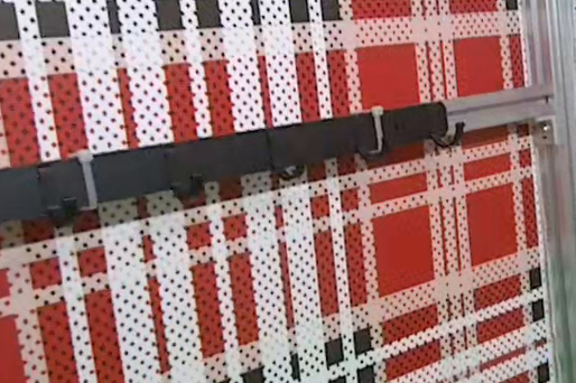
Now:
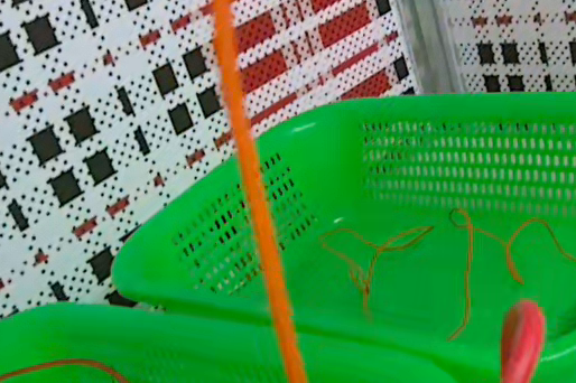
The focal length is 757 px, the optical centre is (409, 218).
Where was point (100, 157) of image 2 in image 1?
out of view
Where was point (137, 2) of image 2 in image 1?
out of view
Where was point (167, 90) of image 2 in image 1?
out of view
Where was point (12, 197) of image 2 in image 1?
out of view
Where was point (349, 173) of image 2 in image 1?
out of view
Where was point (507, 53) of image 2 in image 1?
out of view
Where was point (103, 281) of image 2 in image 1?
out of view
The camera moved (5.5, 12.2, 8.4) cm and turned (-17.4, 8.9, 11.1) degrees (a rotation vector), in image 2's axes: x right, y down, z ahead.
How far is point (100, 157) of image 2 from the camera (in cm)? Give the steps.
Match in image 1: out of view, so can't triangulate
Depth by eye ≈ 59.0 cm
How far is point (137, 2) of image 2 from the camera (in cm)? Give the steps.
Match in image 1: out of view, so can't triangulate
Depth by eye ≈ 59.2 cm
